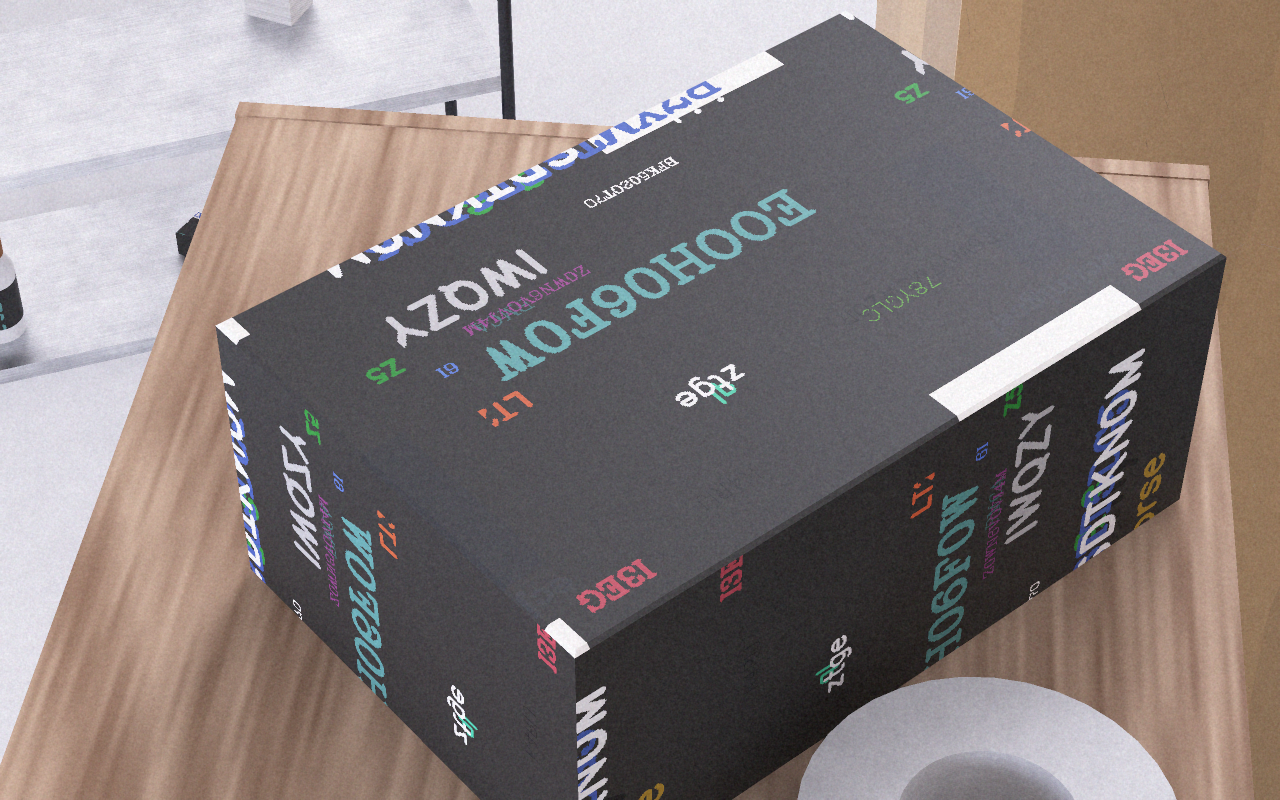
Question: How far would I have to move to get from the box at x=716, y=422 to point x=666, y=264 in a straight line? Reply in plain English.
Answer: Close to 1.7 inches.

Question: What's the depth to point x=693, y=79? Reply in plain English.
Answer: Around 103.2 inches.

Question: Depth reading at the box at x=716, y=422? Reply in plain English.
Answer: I'd estimate 18.1 inches.

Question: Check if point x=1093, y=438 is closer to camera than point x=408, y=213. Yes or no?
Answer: Yes.

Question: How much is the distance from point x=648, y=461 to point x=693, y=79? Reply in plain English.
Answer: Looks like 86.4 inches.

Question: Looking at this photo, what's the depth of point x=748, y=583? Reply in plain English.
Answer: About 17.5 inches.

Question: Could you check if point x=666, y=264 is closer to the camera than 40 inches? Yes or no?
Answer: Yes.

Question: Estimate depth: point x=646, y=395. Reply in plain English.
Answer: About 18.3 inches from the camera.

